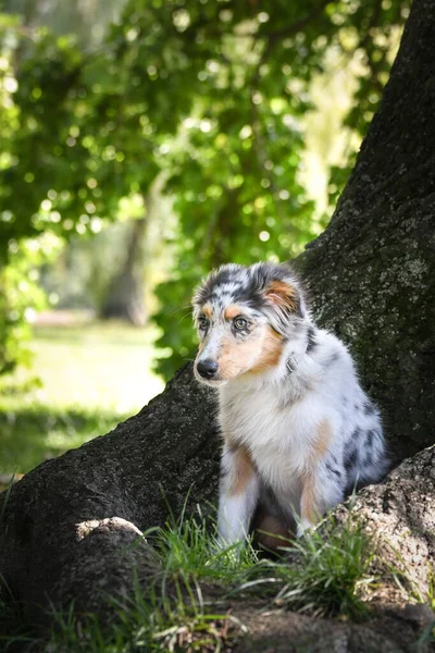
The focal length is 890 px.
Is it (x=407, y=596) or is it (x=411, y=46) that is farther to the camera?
(x=411, y=46)

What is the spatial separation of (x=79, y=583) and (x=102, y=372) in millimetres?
14311

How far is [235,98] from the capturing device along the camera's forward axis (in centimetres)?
977

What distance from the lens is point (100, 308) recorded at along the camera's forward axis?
34.6 m

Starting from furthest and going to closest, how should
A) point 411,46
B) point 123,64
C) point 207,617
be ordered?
point 123,64 > point 411,46 > point 207,617

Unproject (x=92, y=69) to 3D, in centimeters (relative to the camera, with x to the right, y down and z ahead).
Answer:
(-127, -262, 903)

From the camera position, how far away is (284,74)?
32.7ft

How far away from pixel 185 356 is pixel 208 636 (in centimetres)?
616

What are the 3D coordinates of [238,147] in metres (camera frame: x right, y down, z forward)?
(0.23, -1.97, 9.77)

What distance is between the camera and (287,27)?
921cm

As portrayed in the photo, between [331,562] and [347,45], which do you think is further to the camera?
[347,45]

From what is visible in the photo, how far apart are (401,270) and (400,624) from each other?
2094 mm

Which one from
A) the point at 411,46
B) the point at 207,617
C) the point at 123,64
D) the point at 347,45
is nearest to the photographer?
the point at 207,617

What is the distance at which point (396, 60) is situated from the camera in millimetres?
5355

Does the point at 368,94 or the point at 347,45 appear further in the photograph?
the point at 347,45

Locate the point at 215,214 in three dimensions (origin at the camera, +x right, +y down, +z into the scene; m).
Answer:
(-0.02, -1.19, 9.51)

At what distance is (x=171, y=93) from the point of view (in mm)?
9273

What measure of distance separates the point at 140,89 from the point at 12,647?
22.8 ft

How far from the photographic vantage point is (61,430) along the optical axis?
1070 cm

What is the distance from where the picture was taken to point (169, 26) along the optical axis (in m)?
9.28

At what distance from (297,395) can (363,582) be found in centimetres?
98

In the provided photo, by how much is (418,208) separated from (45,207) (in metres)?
6.39

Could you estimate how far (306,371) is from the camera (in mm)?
3914
